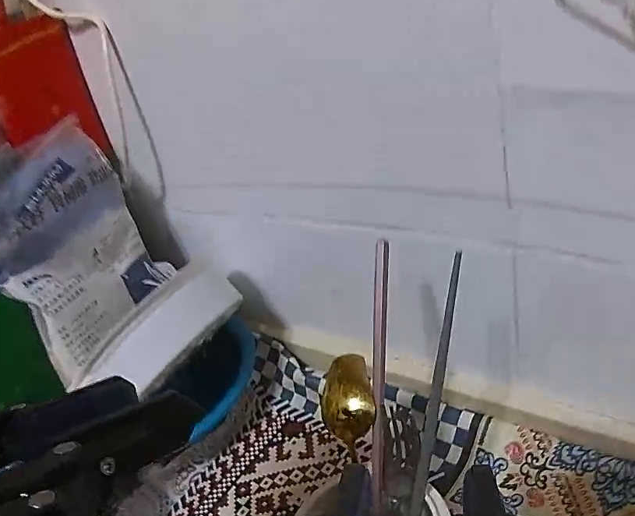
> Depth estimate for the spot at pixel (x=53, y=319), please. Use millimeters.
About 340 mm.
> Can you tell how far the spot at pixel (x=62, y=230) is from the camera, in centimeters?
About 37.4 cm.
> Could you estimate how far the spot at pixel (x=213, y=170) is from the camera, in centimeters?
Close to 40.6 cm.
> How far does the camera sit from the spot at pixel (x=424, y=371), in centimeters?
Estimated at 37.2 cm.
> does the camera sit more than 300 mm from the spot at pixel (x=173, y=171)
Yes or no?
yes
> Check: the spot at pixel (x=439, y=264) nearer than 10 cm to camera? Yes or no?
no
